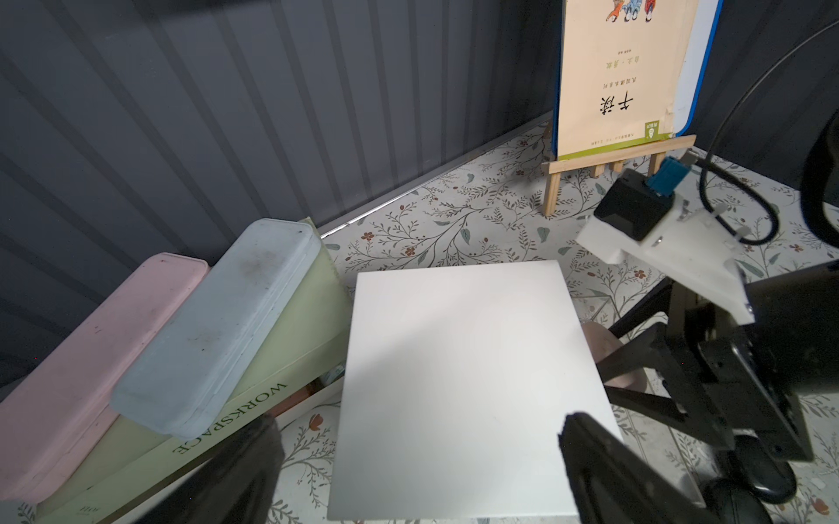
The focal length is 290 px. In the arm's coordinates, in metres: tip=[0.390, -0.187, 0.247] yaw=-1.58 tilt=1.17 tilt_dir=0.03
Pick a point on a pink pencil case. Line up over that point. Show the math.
Pink pencil case: pixel (77, 363)
Going straight down, the gripper lands at: (434, 469)
Offset right in the image: about -0.301 m
Offset up in the image: about 0.078 m
Image right, in the arm's axes = (cos(yaw), sin(yaw)) = (cos(-1.58), sin(-1.58)) = (-0.009, -1.000)
Image up, in the arm's axes = (-sin(yaw), cos(yaw)) = (1.000, -0.009)
Move = offset right * image right + offset up * image up = -0.301 * (-0.009, -1.000) + 0.078 * (1.000, -0.009) = (0.081, 0.300) m
Target = tip + move = (0.390, -0.187) + (0.081, 0.300) = (0.471, 0.113) m
Length of the move = sqrt(0.081^2 + 0.300^2) = 0.311 m
Lined up before moving (within 0.02 m)? 0.311 >= 0.02, so no
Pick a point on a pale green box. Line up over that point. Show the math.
Pale green box: pixel (281, 363)
Going straight down, the gripper lands at: (434, 469)
Offset right in the image: about -0.135 m
Offset up in the image: about 0.081 m
Image right, in the arm's axes = (cos(yaw), sin(yaw)) = (cos(-1.58), sin(-1.58)) = (-0.009, -1.000)
Image up, in the arm's axes = (-sin(yaw), cos(yaw)) = (1.000, -0.009)
Move = offset right * image right + offset up * image up = -0.135 * (-0.009, -1.000) + 0.081 * (1.000, -0.009) = (0.082, 0.134) m
Target = tip + move = (0.390, -0.187) + (0.082, 0.134) = (0.472, -0.053) m
Length of the move = sqrt(0.082^2 + 0.134^2) = 0.157 m
Lined up before moving (within 0.02 m)? 0.157 >= 0.02, so no
